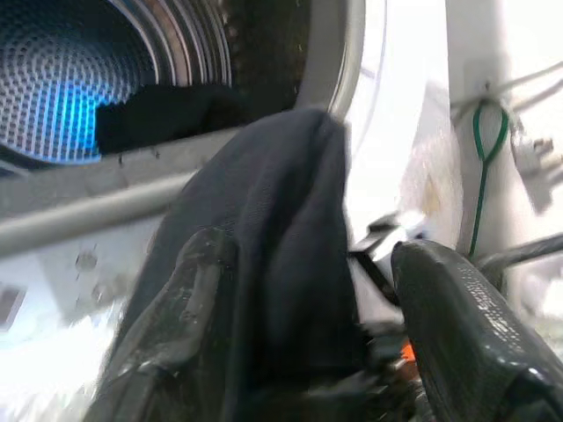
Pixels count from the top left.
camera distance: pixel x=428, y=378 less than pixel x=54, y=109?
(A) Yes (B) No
A
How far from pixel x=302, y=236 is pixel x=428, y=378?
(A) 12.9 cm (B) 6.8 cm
B
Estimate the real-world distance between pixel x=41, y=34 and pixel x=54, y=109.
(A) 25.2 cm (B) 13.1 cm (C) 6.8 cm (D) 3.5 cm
B
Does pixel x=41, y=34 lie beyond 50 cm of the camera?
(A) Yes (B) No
A
